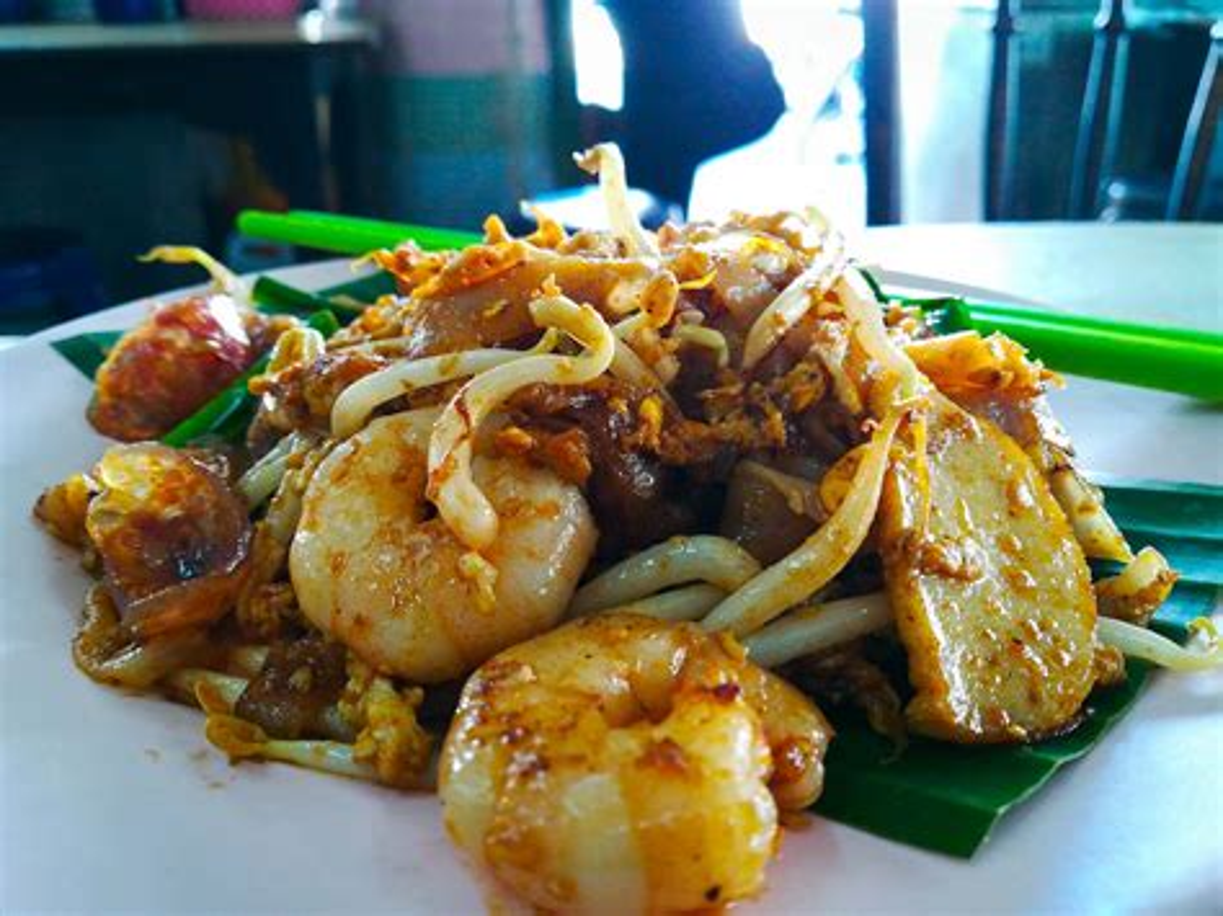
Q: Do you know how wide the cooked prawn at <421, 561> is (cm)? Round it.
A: about 3cm
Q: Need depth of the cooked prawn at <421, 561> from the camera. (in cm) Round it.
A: about 23cm
